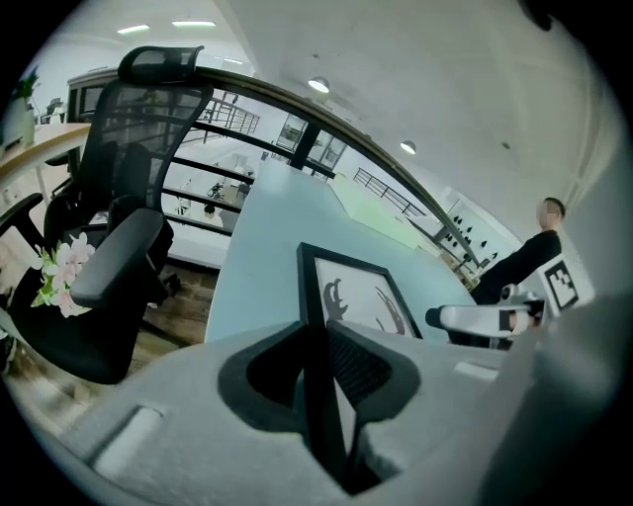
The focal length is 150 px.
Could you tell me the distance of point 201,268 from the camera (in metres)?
0.678

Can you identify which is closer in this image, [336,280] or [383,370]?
[383,370]

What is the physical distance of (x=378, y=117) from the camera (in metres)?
3.967

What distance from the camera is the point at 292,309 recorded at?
0.114 metres

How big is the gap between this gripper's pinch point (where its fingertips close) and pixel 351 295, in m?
0.052

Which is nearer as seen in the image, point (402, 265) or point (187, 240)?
point (402, 265)

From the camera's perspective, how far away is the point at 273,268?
13.8 centimetres

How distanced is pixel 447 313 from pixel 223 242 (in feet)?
3.284

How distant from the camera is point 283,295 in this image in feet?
0.398

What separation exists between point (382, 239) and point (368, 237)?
0.069m

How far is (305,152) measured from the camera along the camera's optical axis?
56.9 cm

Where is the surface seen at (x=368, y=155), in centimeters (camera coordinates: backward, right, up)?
(-61.4, 24.9, 44.9)

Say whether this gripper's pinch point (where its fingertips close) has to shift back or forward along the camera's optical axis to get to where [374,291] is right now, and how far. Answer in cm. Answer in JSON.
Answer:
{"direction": "forward", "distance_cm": 6.2}

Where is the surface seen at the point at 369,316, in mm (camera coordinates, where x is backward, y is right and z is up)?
(-143, 56, -70)

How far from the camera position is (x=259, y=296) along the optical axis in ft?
0.360

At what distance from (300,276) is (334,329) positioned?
0.194 ft

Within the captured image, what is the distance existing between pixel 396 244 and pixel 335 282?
1.118ft

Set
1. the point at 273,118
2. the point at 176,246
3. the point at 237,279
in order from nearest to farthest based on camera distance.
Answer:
the point at 237,279, the point at 176,246, the point at 273,118

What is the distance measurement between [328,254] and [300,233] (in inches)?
2.14

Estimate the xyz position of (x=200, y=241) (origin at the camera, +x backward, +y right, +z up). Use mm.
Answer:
(-737, -669, 50)

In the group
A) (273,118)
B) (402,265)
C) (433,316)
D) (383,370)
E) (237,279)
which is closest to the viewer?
(383,370)

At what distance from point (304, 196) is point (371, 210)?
0.174m

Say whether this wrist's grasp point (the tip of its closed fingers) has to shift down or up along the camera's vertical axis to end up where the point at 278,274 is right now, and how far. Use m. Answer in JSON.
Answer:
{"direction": "up", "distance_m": 0.031}

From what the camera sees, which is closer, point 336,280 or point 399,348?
point 399,348

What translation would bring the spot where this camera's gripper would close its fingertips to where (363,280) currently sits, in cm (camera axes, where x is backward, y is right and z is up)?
(-6.9, 5.2, 1.6)

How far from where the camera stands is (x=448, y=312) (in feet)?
0.376

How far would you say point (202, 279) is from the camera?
672mm
